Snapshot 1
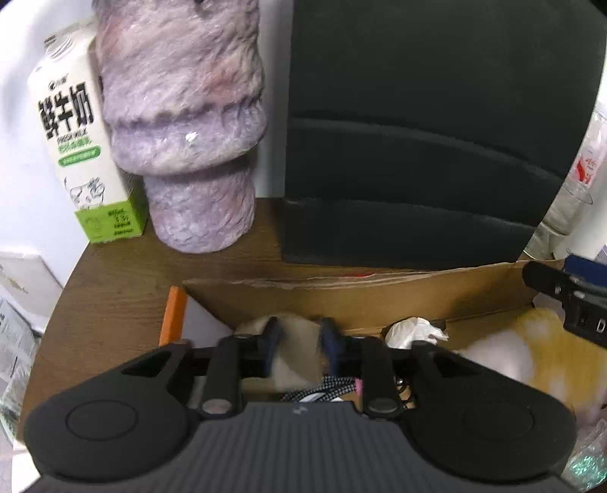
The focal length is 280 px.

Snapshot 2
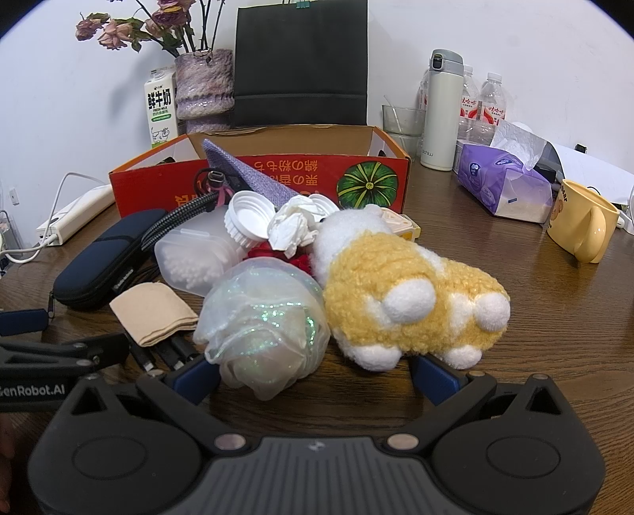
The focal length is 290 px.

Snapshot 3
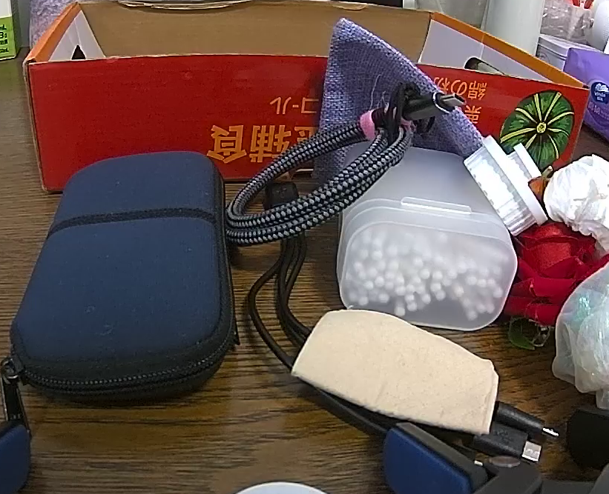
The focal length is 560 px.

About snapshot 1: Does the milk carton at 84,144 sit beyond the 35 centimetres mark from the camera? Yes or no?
No
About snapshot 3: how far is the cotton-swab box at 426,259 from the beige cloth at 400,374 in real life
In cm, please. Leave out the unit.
4.8
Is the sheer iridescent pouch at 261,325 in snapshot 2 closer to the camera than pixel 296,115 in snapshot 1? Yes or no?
Yes
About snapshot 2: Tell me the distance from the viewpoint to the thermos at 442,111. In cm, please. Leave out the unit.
41.3
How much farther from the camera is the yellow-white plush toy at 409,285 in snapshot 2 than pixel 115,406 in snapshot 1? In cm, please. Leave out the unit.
6.3
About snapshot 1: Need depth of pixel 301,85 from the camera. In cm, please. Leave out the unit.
15.0
